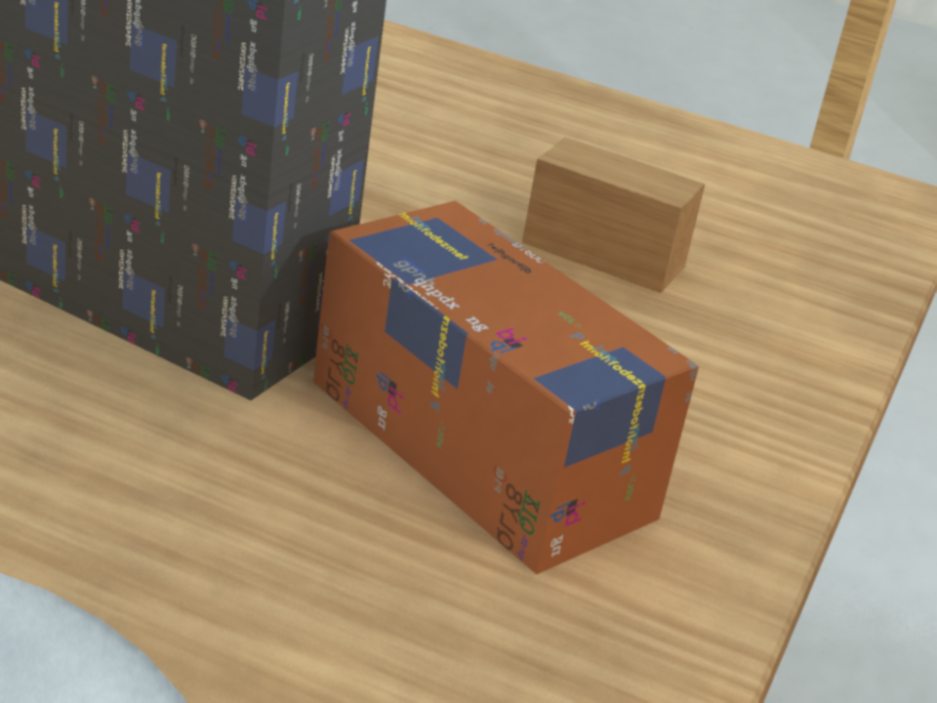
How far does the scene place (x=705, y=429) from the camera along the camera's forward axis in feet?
2.108

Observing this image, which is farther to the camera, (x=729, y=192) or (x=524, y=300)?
(x=729, y=192)

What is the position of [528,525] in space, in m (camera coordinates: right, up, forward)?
(0.021, -0.060, 0.545)

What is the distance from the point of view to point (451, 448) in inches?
22.38

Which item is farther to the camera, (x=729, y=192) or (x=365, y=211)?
(x=729, y=192)

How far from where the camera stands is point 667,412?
551 millimetres

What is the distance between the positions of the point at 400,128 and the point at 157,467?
0.330 m

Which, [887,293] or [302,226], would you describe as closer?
[302,226]

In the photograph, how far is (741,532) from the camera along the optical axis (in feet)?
1.926

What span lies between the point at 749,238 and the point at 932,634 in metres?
0.965

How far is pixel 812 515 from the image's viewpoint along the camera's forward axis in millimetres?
603

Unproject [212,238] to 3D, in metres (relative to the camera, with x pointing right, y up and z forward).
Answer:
(-0.095, 0.042, 0.589)

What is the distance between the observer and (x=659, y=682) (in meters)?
0.513

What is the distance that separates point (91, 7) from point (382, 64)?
359 mm

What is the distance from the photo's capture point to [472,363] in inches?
21.51

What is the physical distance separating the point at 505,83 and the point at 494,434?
41.8 centimetres

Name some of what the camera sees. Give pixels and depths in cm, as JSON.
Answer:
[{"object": "box", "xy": [501, 381], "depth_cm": 53.7}]

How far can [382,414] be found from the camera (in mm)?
597
